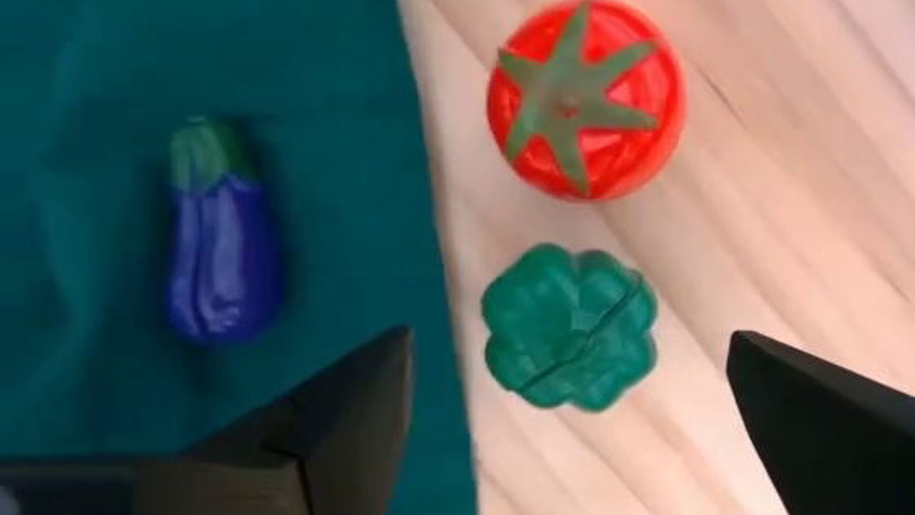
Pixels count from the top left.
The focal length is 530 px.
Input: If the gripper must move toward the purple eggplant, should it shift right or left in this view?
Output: left
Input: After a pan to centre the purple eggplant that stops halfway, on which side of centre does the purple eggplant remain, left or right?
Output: left
